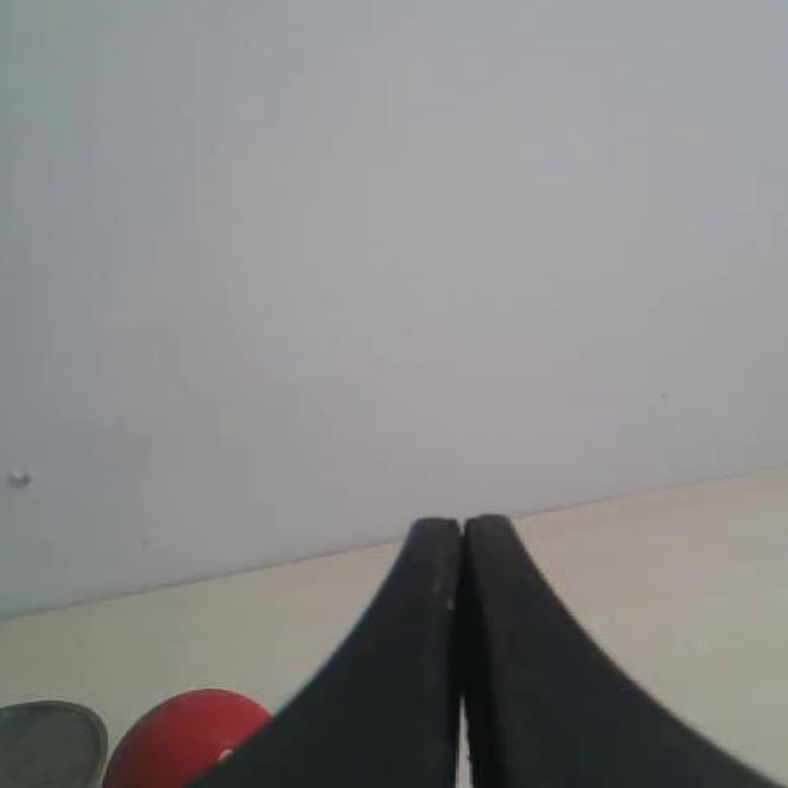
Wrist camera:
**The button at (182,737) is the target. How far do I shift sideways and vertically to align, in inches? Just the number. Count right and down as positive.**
-5.1, 9.7

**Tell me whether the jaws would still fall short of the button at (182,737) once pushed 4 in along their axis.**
Yes.

